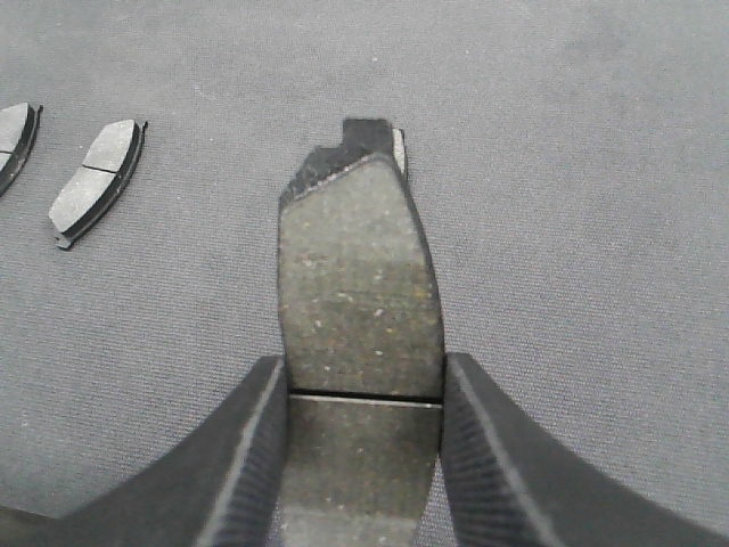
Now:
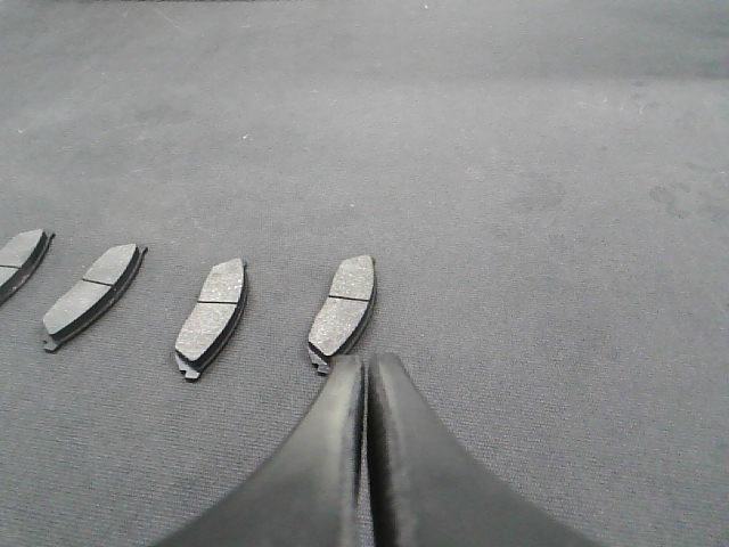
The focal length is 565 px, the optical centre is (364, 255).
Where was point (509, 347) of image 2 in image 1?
[556, 236]
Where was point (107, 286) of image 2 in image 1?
[111, 174]
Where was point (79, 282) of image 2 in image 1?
[79, 168]
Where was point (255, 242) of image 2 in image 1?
[267, 111]
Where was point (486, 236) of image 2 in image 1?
[533, 97]
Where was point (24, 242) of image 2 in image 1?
[11, 120]
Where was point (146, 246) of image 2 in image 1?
[145, 120]
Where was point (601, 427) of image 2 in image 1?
[653, 326]
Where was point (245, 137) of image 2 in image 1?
out of view
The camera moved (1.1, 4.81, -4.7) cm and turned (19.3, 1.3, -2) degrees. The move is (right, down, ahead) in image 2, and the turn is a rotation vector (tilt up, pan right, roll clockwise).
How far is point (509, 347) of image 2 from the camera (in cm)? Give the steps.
Same point in image 1: (556, 236)
Lens distortion: small
Without the rotation = (556, 236) rotated by (-19.3, -1.3, 2) degrees = (548, 438)
Parallax in y = 438 − 347 = 91 px
Pixels from centre = 438 − 255 = 183 px
Depth = (focal length × move down − pixels from centre × move ahead) / parallax = (565 × 4.81 − 183 × (-4.7)) / 91 = (2717.65 − (-860.1)) / 91 = 3577.75 / 91 = 39.3 cm
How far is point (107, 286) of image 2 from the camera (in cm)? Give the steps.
Same point in image 1: (111, 174)
Lens distortion: small
Without the rotation = (111, 174) rotated by (-19.3, -1.3, 2) degrees = (93, 357)
Parallax in y = 357 − 286 = 71 px
Pixels from centre = 357 − 255 = 102 px
Depth = (focal length × move down − pixels from centre × move ahead) / parallax = (565 × 4.81 − 102 × (-4.7)) / 71 = (2717.65 − (-479.4)) / 71 = 3197.05 / 71 = 45.0 cm
